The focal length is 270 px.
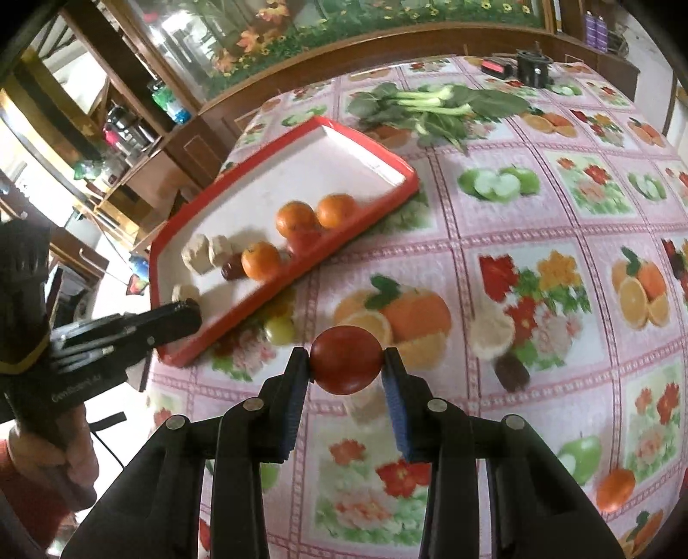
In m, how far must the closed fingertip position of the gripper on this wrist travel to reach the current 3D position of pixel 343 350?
0.024

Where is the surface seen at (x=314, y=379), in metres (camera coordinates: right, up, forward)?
(-0.012, -0.042, 0.114)

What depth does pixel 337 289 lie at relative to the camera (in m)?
0.215

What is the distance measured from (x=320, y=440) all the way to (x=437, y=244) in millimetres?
174

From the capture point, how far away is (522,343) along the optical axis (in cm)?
14.6

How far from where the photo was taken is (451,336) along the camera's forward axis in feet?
0.552

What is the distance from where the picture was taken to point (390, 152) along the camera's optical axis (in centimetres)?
22.0

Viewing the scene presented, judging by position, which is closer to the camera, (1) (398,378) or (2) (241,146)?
(1) (398,378)

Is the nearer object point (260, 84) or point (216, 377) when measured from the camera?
point (216, 377)

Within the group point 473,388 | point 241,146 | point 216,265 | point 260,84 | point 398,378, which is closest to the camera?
point 398,378

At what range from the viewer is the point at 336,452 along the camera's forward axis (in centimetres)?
15.8

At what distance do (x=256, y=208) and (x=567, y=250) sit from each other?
320 millimetres

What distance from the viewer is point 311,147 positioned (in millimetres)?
317

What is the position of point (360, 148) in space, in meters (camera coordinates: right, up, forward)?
(0.021, 0.156, 0.271)

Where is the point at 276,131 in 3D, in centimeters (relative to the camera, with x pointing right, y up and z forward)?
(-11.1, 26.5, 38.6)

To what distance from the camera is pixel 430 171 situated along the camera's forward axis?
0.237 metres

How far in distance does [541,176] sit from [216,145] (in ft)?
4.670

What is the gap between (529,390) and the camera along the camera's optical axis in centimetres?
13.1

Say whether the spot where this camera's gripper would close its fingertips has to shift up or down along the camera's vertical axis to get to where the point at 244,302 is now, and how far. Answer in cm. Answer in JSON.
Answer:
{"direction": "up", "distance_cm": 2.4}

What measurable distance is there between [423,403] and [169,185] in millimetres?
1571

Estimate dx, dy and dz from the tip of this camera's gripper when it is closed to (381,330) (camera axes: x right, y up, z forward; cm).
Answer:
(2.8, 0.5, 5.9)

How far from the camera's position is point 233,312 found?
20.0 cm

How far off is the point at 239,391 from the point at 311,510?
11.5 centimetres

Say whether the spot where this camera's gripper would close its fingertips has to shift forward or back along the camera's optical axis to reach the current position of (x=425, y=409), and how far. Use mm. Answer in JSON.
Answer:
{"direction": "back", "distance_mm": 55}

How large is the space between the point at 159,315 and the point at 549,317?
26.0 centimetres

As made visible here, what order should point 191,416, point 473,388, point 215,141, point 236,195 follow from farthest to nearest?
point 215,141 → point 236,195 → point 191,416 → point 473,388

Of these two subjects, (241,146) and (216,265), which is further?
(241,146)
